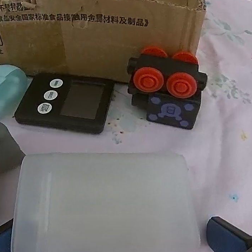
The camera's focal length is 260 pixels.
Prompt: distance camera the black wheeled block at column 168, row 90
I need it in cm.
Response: 16.7cm.

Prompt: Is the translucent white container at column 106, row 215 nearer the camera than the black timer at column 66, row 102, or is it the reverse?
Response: The translucent white container is nearer.

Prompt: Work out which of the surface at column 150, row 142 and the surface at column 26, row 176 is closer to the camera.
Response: The surface at column 26, row 176 is nearer.

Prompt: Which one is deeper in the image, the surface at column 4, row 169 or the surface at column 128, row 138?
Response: The surface at column 128, row 138 lies farther out.

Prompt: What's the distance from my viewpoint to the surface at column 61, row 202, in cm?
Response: Around 11.1cm.

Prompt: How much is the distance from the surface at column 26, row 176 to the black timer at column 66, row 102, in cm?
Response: I'd say 8.8cm.

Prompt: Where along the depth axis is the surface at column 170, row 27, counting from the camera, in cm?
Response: Approximately 16.6cm.

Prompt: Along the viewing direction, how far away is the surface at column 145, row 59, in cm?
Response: It's roughly 17.2cm from the lens.

